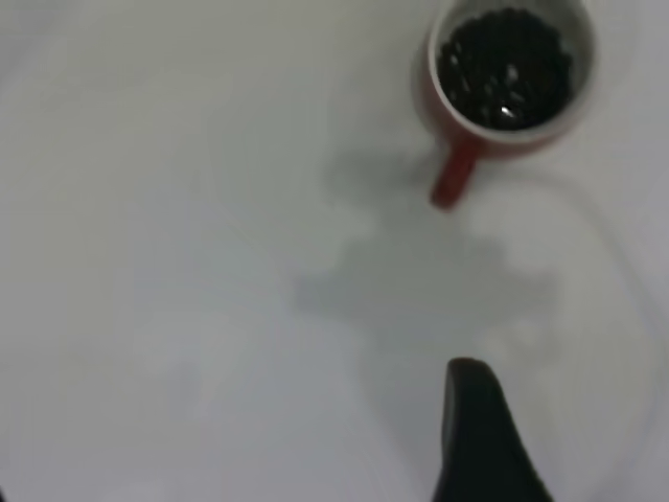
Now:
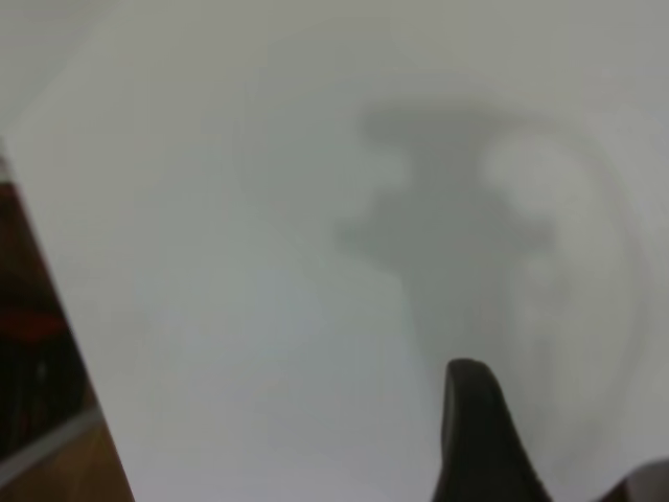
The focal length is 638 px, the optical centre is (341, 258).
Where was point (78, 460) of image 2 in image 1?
out of view
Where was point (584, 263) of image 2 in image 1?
[616, 316]
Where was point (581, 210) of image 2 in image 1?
[603, 253]
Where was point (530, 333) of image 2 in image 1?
[563, 408]
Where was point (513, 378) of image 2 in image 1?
[550, 466]
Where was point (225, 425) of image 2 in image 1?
out of view
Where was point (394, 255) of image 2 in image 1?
[386, 332]
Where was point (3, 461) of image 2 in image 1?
out of view
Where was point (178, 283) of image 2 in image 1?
[128, 396]
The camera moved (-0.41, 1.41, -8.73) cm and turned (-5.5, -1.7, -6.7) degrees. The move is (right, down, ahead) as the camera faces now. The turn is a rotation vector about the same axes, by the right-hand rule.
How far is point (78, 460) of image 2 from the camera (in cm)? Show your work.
Same point in image 1: out of view, so can't triangulate
Depth by eye ≈ 190.5 cm
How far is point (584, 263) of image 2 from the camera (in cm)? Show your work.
Same point in image 1: (616, 316)
Lens distortion: small
Without the rotation = (616, 316) rotated by (5.5, 1.7, 6.7) degrees = (632, 288)
Parallax in x = 632 − 584 = 48 px
Pixels from centre = 632 − 341 = 291 px
Depth = (focal length × move right − pixels from centre × move ahead) ÷ parallax = (638 × (-0.41) − 291 × (-8.73)) ÷ 48 = (-261.58 − (-2540.43)) ÷ 48 = 2278.85 ÷ 48 = 47.5 cm
